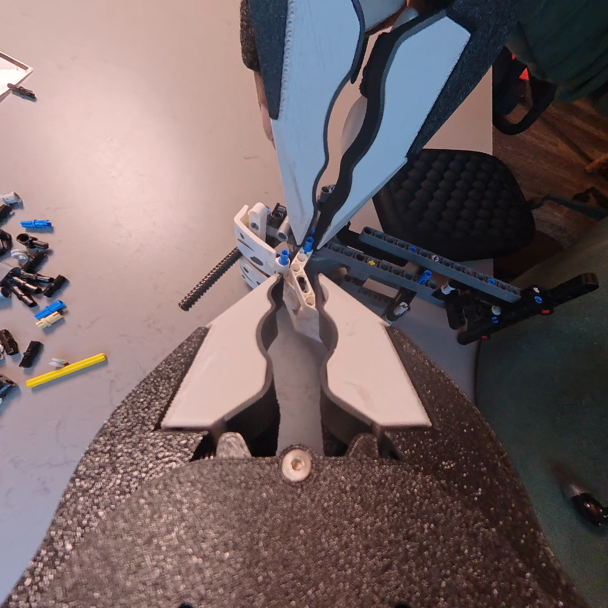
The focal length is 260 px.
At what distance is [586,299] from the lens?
0.17 m

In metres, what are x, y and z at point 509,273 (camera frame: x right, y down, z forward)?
(0.288, -0.043, 0.356)

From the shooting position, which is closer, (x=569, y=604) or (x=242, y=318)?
(x=569, y=604)

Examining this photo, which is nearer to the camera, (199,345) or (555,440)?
(199,345)

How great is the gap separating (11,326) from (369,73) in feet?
0.79

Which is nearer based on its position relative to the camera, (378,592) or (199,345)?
(378,592)

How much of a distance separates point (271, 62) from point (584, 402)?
24.0 cm

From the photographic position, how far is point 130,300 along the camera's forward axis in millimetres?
179

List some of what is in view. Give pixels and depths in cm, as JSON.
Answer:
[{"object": "white holed beam", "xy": [302, 286], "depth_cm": 14.6}, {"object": "black ridged rod", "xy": [210, 279], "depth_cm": 15.4}, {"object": "black chair seat", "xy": [454, 204], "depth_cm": 25.3}, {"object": "pale table", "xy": [131, 148], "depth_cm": 21.3}, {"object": "white curved panel", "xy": [250, 243], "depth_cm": 14.9}, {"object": "yellow axle", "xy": [66, 370], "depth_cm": 15.4}]

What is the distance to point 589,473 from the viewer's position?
144 mm

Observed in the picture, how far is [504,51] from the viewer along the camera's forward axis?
0.74 m

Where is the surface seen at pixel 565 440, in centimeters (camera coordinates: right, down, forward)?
(16.0, 8.4, 15.6)

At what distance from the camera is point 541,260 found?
381 millimetres

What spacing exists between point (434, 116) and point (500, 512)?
13.0 centimetres

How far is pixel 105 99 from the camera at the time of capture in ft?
0.72

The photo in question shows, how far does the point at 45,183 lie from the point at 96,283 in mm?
90

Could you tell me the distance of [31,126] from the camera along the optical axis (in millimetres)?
198

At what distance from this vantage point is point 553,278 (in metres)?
0.21
